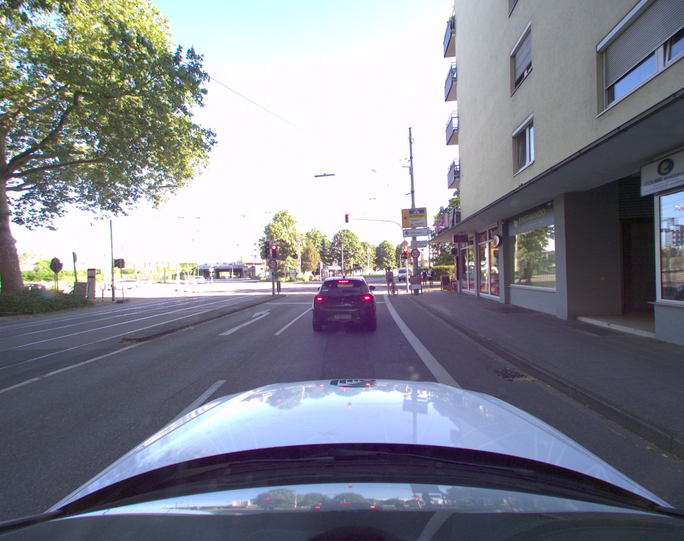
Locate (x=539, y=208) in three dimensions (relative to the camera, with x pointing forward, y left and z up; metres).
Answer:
(8.25, -5.94, 1.83)

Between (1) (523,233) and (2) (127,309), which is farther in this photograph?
(2) (127,309)

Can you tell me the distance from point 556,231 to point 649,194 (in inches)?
95.5

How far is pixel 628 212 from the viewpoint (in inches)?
272

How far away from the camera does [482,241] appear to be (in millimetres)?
12769

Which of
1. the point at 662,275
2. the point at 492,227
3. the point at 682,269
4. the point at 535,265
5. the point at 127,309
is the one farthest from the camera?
the point at 127,309

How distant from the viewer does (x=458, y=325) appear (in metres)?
7.27

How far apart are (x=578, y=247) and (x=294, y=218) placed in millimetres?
57432

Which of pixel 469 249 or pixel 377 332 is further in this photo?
pixel 469 249

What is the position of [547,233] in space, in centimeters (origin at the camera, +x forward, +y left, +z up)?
(884, -665, 116)

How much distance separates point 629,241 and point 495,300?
16.5 feet

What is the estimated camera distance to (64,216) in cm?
1975

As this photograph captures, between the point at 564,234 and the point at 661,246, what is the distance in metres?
2.25

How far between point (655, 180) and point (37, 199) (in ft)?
88.6

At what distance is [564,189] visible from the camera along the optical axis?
664 cm

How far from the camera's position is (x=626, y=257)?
6914 mm

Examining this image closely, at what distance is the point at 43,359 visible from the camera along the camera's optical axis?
210 inches

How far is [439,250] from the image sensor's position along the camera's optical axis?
40.2 meters

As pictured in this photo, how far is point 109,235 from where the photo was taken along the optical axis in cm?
1982

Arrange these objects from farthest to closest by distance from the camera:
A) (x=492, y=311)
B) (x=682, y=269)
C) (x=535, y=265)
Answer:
(x=535, y=265) > (x=492, y=311) > (x=682, y=269)

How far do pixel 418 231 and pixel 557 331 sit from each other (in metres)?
12.1

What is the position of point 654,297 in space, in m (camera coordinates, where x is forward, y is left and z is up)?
(4.80, -5.56, -0.47)

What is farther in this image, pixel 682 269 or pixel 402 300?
pixel 402 300
